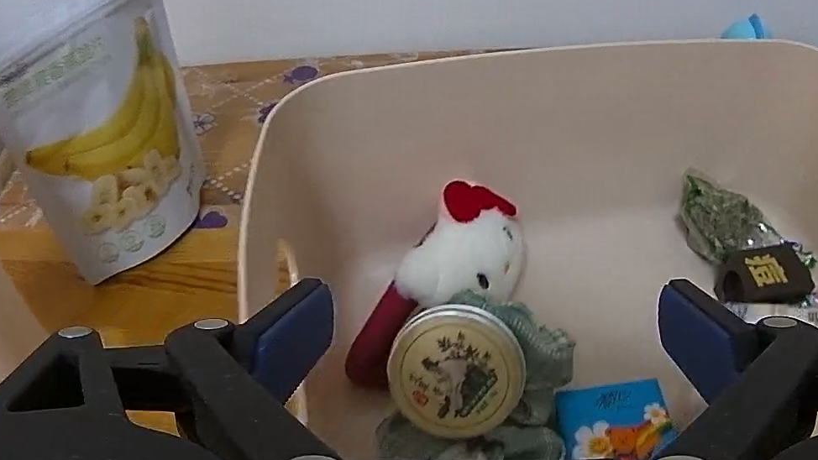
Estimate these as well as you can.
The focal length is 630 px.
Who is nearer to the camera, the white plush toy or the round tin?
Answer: round tin
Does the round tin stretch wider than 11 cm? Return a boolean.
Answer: False
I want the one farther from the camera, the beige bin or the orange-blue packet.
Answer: beige bin
